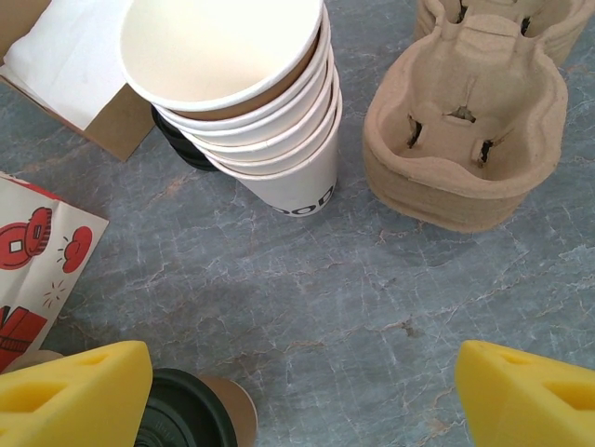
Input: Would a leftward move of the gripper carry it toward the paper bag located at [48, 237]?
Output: yes
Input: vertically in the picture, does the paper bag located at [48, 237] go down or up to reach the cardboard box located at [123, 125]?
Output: up
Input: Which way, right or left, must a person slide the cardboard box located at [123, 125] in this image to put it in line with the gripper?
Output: right
